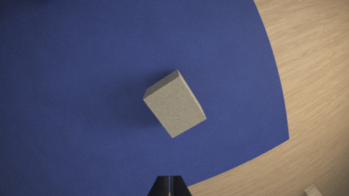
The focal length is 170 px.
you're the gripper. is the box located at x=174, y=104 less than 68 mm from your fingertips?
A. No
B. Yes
A.
